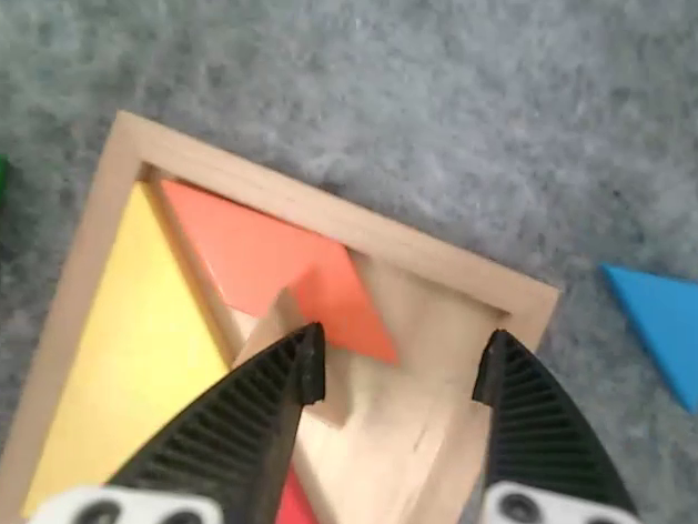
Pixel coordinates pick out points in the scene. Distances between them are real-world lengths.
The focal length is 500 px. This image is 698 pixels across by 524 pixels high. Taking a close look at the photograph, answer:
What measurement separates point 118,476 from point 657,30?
0.16m

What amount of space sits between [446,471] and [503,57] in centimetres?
11.2

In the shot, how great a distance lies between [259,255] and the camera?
0.13 m

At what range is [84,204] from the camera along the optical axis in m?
0.14

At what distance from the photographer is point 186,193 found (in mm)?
126

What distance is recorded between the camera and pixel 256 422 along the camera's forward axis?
0.09 m

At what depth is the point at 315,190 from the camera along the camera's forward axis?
0.13 metres

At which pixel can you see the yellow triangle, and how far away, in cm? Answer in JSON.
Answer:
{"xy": [127, 362], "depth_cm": 13.1}

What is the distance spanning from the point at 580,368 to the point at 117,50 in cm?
15.2

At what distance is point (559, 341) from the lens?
0.463 feet

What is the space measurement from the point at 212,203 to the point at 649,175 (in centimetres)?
11.6

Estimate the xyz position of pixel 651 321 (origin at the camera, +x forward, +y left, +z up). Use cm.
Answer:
(13.3, -8.1, -1.6)

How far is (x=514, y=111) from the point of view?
13.3cm

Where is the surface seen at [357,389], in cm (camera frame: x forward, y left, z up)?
(14.1, -0.3, -3.6)

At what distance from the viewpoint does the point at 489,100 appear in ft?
0.43
